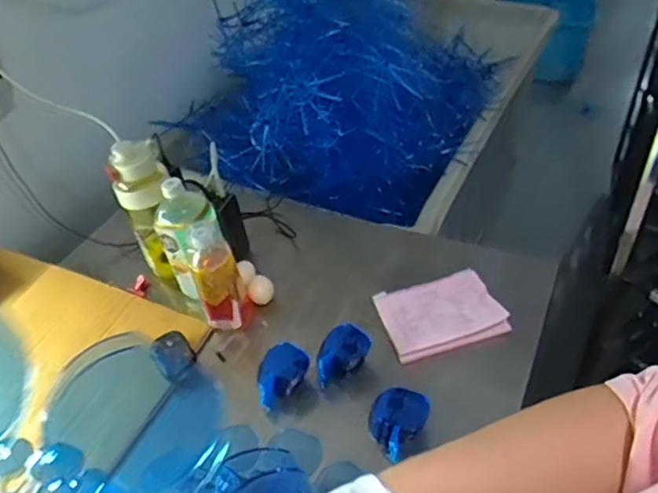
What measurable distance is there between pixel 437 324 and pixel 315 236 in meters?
0.298

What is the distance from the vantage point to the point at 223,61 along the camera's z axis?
1353 millimetres

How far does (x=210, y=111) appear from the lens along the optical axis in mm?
1558

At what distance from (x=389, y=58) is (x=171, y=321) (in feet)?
2.394

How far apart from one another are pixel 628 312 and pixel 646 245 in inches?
5.16

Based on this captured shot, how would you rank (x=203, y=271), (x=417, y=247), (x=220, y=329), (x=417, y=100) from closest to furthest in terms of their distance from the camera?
1. (x=203, y=271)
2. (x=220, y=329)
3. (x=417, y=247)
4. (x=417, y=100)

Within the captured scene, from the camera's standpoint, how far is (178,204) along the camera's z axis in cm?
85.5

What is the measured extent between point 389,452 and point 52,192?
0.931 m

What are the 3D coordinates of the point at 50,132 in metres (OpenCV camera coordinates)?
(-0.568, -0.233, 1.174)

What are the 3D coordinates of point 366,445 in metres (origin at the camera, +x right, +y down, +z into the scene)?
(0.053, 0.282, 0.814)

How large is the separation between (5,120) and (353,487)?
3.570ft

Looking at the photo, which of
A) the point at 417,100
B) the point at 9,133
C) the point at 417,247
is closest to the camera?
the point at 417,247

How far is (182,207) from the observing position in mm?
858

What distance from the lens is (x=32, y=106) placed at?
1.131 metres

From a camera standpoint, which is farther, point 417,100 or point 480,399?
point 417,100

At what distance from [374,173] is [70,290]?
68.2 centimetres

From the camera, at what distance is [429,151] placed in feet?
4.378

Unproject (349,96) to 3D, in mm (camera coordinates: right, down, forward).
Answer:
(45, -320, 1230)

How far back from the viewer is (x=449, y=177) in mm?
1349

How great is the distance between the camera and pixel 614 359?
0.949m

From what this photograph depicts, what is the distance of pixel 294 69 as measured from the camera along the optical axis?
1221 millimetres

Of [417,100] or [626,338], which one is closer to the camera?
[626,338]
